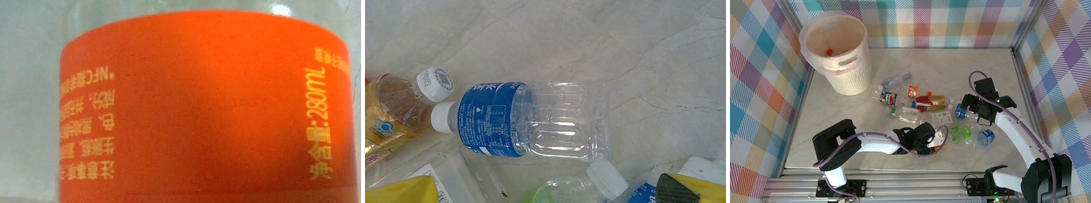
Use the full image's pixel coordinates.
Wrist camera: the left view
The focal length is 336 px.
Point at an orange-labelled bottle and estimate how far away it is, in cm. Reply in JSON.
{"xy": [208, 183], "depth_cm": 5.1}
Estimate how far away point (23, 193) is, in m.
0.125
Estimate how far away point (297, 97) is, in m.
0.056
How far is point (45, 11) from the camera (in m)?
0.138
